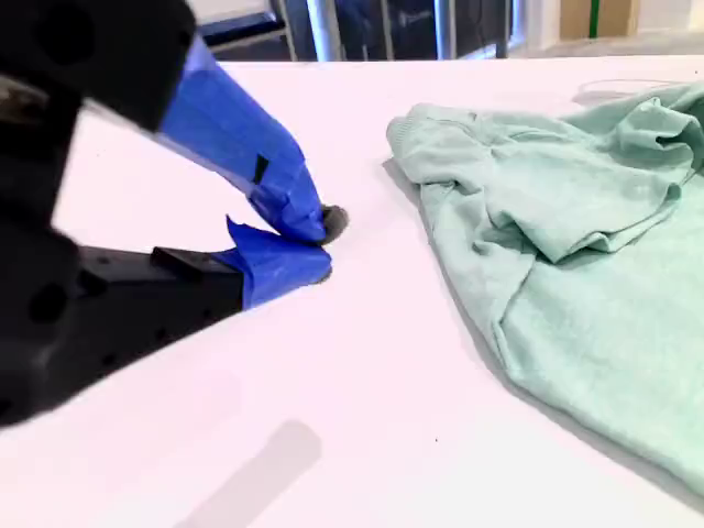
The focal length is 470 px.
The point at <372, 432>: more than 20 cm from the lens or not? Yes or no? No
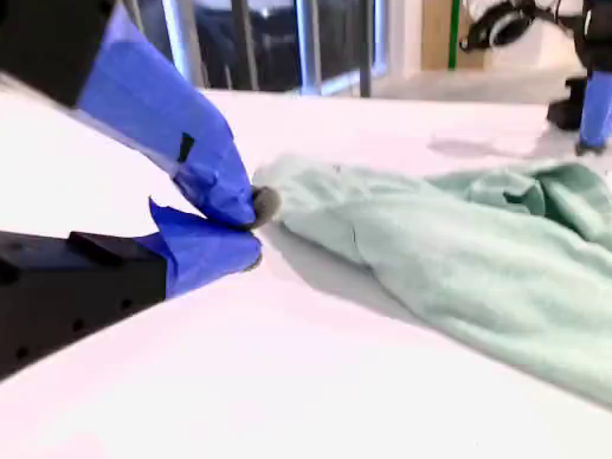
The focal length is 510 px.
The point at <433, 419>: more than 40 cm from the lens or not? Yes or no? No
